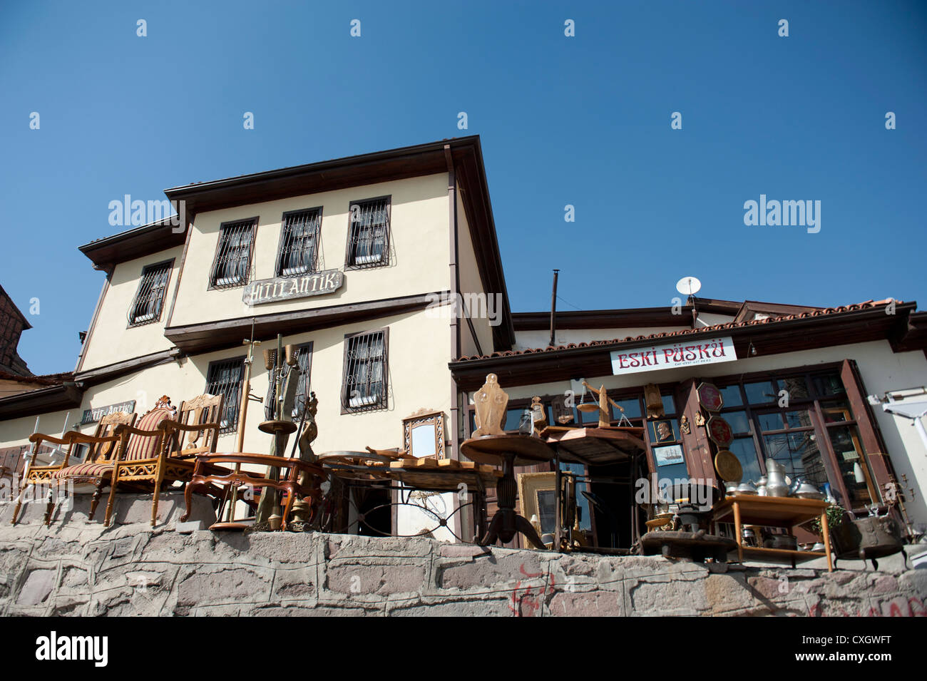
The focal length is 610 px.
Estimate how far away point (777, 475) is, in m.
5.812
